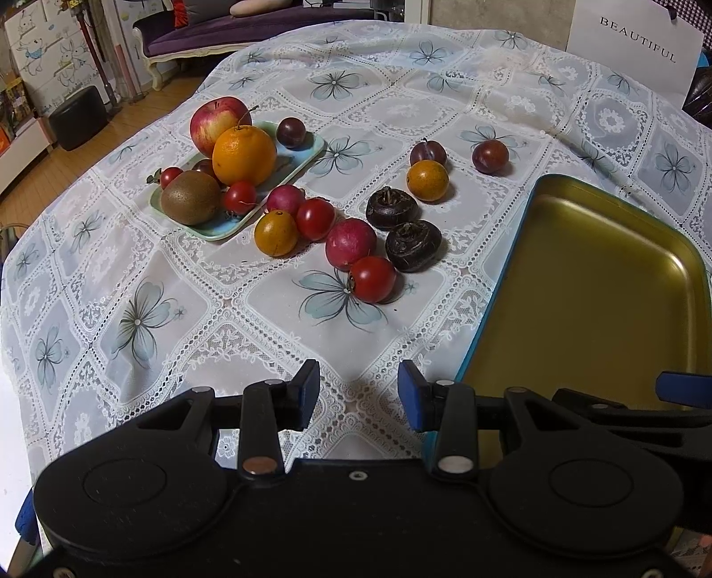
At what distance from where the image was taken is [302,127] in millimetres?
352

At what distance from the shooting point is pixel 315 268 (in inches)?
10.48

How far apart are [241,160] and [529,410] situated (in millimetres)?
309

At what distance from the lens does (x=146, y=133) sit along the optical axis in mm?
461

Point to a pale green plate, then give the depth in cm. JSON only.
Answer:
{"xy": [307, 153], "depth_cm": 36.3}

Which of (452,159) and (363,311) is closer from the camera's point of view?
(363,311)

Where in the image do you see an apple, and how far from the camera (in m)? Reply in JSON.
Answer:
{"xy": [218, 118], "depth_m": 0.305}

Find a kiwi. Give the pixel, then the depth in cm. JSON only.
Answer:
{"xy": [191, 196], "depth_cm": 27.4}

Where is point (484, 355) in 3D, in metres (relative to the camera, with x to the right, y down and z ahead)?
(0.084, 0.044, 0.210)

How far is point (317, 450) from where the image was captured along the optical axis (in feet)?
0.546

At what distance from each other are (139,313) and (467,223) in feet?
0.972

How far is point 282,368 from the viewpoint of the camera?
0.205m

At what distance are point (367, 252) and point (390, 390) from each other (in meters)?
0.104

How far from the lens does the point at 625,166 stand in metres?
0.347

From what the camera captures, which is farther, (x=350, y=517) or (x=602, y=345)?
(x=602, y=345)

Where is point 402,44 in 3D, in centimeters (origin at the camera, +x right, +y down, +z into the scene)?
(8.3, -48.7, 51.9)

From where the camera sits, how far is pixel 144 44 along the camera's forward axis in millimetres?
1345

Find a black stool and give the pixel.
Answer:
(77,118)

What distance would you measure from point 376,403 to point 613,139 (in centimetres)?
49.5

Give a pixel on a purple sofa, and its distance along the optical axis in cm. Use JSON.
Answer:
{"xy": [208, 31], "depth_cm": 115.6}

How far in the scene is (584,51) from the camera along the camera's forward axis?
1.490 feet

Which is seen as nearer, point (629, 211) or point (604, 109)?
point (629, 211)

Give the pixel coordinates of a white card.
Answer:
(636, 48)
